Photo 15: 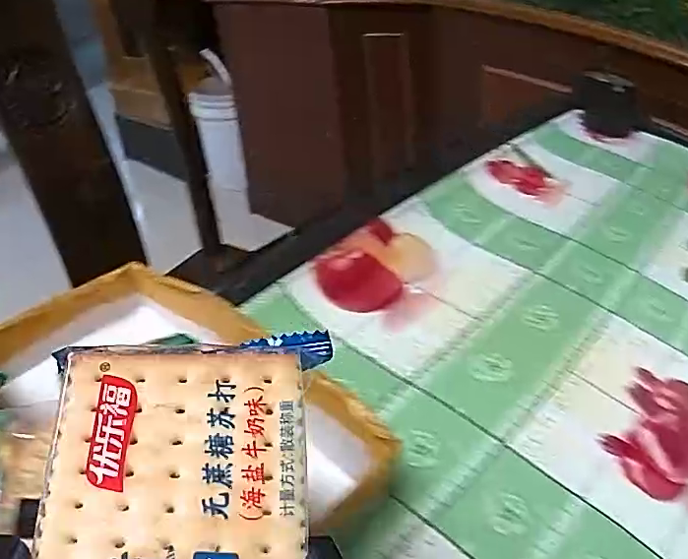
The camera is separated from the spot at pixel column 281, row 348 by 13.7 centimeters.
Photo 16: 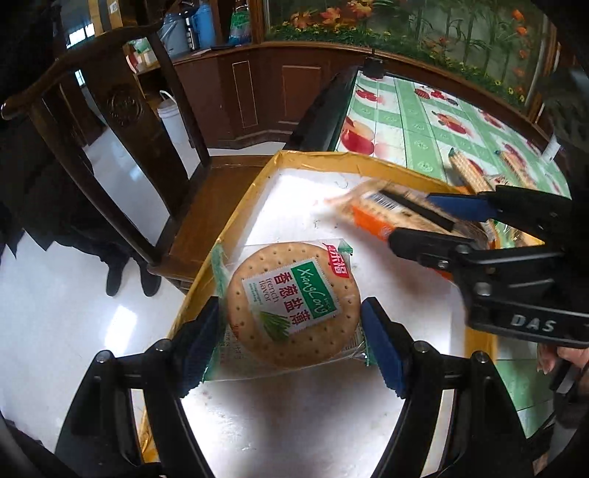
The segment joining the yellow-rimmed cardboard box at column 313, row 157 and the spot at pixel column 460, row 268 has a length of 14.8 centimeters.
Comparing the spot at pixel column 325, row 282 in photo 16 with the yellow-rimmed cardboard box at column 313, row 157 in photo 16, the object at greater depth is the yellow-rimmed cardboard box at column 313, row 157 in photo 16.
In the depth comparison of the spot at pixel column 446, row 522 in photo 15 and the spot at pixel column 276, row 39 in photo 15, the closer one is the spot at pixel column 446, row 522 in photo 15.
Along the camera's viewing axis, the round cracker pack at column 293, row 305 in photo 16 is 11.5 centimeters out.
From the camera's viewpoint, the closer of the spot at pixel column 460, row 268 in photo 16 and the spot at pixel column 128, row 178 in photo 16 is the spot at pixel column 460, row 268 in photo 16.
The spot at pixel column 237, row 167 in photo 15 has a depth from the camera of 197.5 centimeters.
